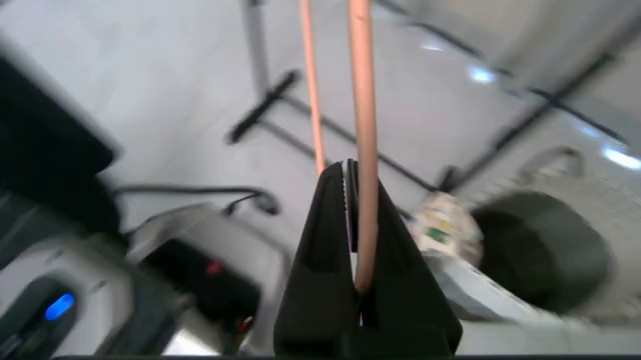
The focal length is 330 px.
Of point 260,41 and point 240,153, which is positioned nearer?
point 240,153

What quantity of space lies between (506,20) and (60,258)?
5.083 ft

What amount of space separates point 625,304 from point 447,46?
1.167 m

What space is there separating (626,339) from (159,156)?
1653 mm

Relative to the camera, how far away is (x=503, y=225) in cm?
102.6

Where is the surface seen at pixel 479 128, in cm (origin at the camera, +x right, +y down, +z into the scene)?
(64.7, -20.8, 129.7)

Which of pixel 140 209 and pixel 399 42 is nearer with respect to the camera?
pixel 140 209

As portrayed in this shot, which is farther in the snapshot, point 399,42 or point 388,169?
point 399,42

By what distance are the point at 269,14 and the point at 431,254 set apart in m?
1.270

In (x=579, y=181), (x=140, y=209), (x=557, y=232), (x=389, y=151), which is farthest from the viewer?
(x=389, y=151)

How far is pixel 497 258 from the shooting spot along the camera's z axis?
41.70 inches

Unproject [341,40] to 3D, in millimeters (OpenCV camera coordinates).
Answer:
(101, -612, 1419)

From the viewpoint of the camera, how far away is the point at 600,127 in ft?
4.307

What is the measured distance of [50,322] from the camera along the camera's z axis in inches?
13.28

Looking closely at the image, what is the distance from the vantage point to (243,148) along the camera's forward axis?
1183 mm

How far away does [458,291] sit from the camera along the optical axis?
0.784 m

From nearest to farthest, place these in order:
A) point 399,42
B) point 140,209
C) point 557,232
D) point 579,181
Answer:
point 579,181, point 557,232, point 140,209, point 399,42

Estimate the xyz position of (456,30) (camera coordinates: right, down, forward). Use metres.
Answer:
(0.602, -0.653, 1.404)

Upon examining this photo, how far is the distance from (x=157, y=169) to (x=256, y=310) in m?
0.652

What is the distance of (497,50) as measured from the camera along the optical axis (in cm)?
131.6

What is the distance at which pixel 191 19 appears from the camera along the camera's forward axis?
1.397m

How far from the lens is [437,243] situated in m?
0.650

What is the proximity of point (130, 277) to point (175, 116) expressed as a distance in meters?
0.975
